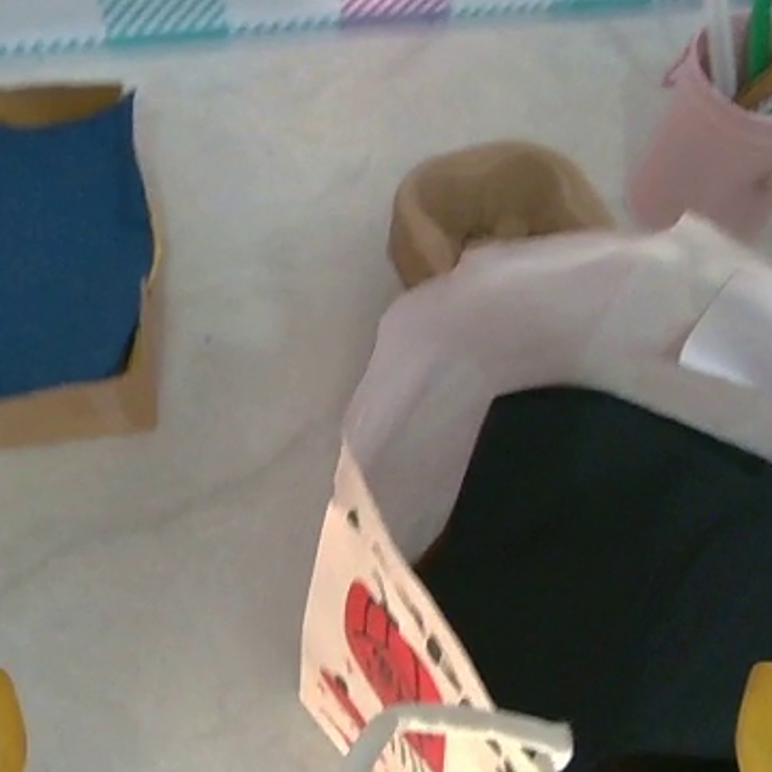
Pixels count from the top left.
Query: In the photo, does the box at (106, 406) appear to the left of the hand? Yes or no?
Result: yes
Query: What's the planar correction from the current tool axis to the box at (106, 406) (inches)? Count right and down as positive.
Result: (-5, 5)
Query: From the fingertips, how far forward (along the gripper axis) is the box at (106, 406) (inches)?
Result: 12
